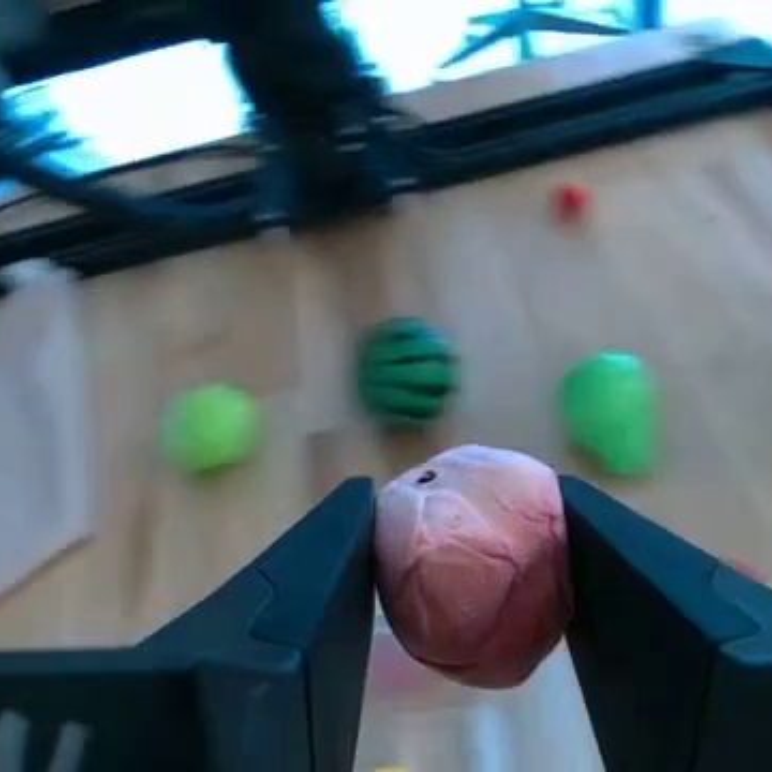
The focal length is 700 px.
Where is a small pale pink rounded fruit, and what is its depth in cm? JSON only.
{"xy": [474, 592], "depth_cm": 8.6}
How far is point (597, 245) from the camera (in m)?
0.48
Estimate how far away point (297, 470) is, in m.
0.40
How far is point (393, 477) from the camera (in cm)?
38.3
